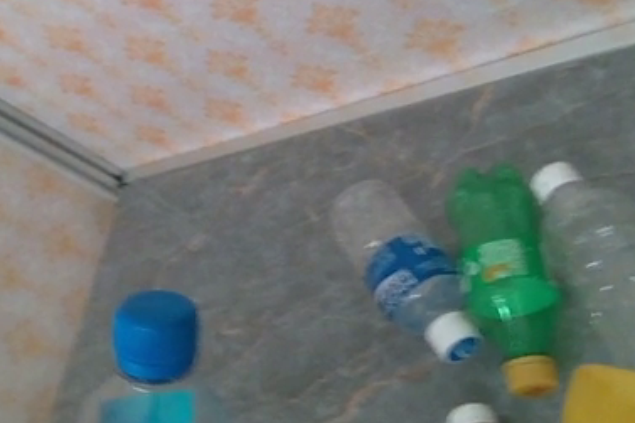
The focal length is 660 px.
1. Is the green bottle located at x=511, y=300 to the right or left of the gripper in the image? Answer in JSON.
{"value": "right"}
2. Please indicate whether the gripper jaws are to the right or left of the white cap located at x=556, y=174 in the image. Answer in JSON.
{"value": "left"}
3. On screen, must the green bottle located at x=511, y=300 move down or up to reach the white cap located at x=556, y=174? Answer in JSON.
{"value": "up"}
